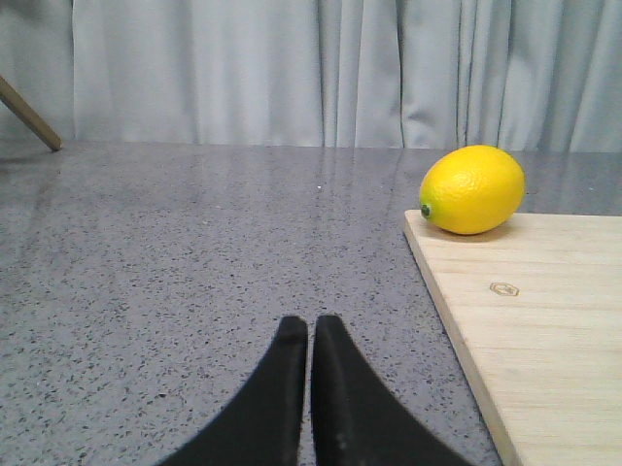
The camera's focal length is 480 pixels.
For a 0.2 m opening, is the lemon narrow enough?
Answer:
Yes.
